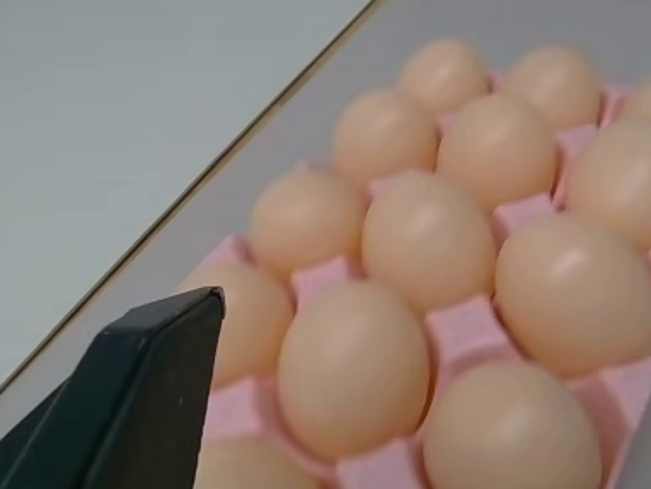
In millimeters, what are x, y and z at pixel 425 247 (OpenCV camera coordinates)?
(26, 1, 174)

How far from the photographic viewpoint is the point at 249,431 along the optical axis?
15.4 centimetres

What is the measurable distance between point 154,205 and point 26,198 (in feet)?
0.23

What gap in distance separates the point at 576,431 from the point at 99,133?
28.6 centimetres

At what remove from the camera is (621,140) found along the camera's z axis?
0.19 m

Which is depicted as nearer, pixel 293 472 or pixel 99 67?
pixel 293 472

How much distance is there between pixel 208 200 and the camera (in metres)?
0.28

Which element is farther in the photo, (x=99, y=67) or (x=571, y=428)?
(x=99, y=67)

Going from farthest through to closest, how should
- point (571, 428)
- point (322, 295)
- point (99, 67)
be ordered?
point (99, 67), point (322, 295), point (571, 428)

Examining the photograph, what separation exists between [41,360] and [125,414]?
180 millimetres

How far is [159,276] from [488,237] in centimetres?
12.9

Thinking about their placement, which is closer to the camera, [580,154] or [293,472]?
[293,472]

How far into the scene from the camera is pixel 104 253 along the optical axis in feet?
0.88

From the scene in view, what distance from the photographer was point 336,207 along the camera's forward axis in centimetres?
19.5

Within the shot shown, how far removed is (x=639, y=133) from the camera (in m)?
0.19

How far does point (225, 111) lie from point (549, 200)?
192 millimetres

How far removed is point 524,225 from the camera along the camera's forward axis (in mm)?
172

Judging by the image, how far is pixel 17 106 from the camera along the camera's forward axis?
39.5cm

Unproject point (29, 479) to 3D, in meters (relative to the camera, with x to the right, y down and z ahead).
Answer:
(-0.027, 0.021, 0.061)

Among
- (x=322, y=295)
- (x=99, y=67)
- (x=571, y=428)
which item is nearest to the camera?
(x=571, y=428)

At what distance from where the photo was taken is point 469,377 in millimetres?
143

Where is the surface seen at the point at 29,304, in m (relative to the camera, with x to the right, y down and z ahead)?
(-0.108, 0.022, 0.254)

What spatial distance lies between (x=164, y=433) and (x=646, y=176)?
0.15 m
